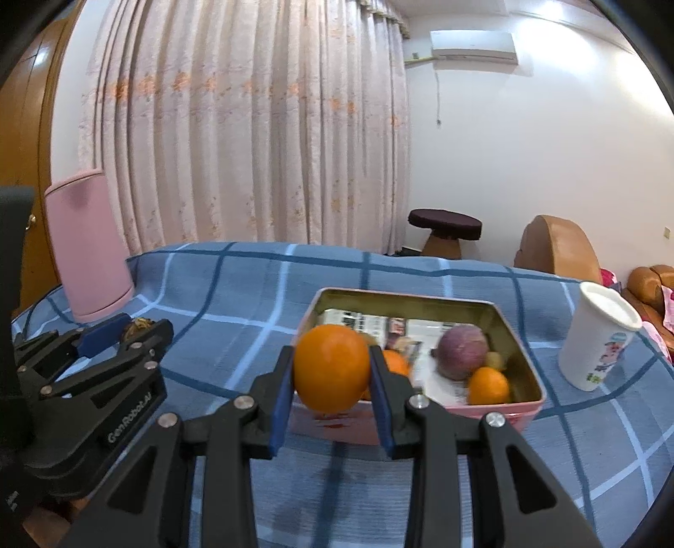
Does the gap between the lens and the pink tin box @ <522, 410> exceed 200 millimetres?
no

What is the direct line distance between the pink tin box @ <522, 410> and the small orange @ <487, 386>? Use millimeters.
around 40 millimetres

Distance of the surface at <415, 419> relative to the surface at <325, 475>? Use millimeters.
around 112 millimetres

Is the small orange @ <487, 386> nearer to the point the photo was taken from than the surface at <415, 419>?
no

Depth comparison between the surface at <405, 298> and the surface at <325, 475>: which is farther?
the surface at <405, 298>

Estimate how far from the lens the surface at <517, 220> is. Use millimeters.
around 1815 millimetres

